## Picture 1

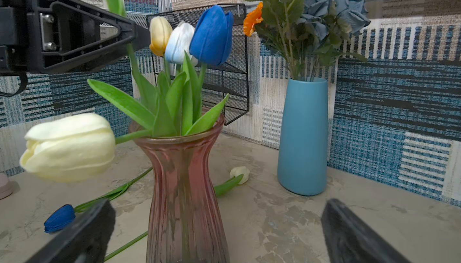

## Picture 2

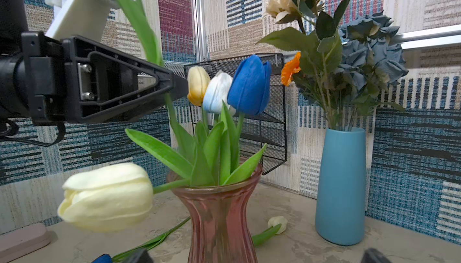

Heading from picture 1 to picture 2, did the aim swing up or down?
Up
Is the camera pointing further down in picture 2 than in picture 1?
No
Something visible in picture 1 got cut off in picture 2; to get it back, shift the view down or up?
Down
